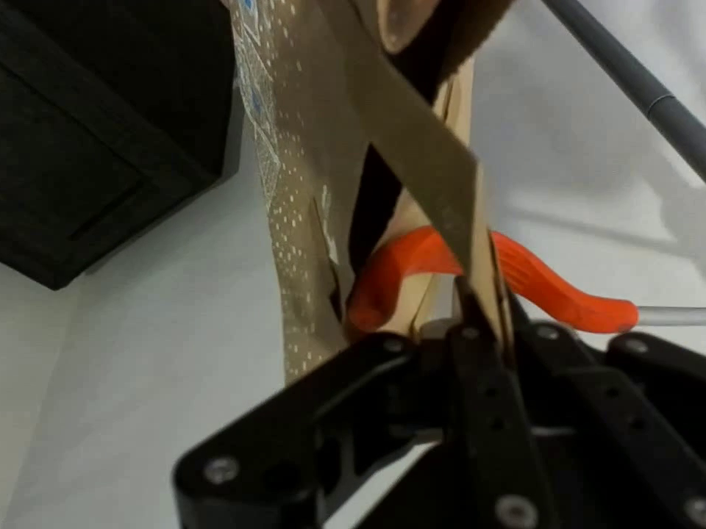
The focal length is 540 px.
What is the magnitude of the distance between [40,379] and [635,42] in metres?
1.31

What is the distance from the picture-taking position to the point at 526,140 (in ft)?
2.48

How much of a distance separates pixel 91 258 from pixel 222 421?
53.9 cm

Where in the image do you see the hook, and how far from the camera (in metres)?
[544,283], 0.215 metres

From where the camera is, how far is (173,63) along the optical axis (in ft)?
3.72

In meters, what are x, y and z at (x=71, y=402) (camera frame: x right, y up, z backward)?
(-0.578, -0.285, -1.152)

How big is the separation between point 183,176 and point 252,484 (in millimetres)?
1016

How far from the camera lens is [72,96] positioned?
0.92 meters

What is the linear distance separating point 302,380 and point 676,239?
22.01 inches

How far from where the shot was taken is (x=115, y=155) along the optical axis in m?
1.00

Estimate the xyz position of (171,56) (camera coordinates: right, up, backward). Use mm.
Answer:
(-370, 429, -1136)

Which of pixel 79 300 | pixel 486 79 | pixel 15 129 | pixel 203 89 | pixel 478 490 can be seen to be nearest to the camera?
pixel 478 490

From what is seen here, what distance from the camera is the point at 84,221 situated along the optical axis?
1.10 meters

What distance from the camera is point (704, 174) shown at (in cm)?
41.1

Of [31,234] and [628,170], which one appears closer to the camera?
[628,170]

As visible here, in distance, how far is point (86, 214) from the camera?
108.8 centimetres

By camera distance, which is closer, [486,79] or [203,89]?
[486,79]

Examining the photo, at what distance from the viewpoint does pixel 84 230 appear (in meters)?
1.11
